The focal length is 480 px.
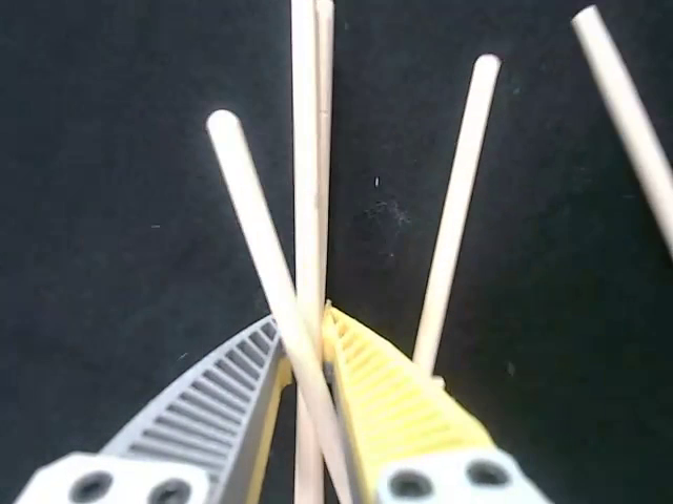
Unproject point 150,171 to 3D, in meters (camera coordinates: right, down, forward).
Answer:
(-0.047, -0.020, 0.130)

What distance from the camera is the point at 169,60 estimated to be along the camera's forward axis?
12.7cm

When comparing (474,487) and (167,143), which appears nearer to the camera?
(474,487)

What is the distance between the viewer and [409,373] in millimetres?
102

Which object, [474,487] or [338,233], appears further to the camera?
[338,233]

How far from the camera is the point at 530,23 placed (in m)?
0.117

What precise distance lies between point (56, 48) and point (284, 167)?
0.070 metres

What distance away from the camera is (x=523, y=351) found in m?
0.124

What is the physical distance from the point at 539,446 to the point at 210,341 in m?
0.092

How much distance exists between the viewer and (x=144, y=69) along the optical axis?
0.128 meters

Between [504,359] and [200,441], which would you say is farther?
[504,359]

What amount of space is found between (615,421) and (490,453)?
0.216 ft

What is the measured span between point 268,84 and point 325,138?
0.80 inches

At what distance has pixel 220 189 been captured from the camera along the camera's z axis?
129mm

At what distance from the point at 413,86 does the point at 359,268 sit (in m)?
0.049

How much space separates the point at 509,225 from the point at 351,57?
59 millimetres

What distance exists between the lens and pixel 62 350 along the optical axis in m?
0.137

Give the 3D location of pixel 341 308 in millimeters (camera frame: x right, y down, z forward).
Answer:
(4, 16, 125)

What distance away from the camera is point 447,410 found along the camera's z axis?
9.2cm

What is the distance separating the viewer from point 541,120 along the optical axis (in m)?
0.119

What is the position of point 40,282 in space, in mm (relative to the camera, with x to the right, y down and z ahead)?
(-81, 10, 136)
